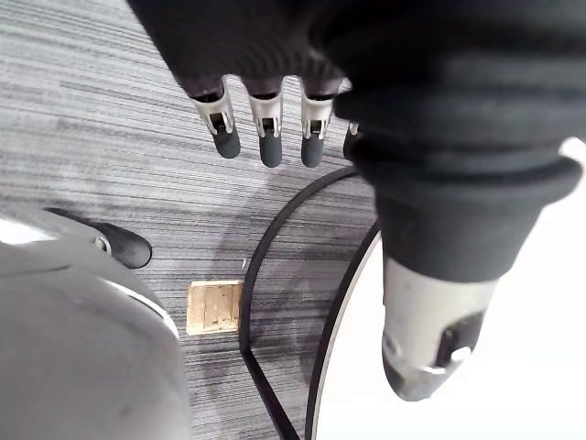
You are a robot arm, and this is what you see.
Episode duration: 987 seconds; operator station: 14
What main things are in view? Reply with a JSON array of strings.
["robot hand with black and silver fingers", "small wooden block", "curved black strip", "grey streaked surface", "rounded grey object", "bright white area"]
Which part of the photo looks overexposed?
The white area at the lower right is washed out by brightness.
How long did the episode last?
The episode lasted 987 seconds.
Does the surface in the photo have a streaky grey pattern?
Yes, it does.
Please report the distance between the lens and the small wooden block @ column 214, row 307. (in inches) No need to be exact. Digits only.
22
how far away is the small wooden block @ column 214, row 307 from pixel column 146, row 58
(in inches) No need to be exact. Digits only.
19
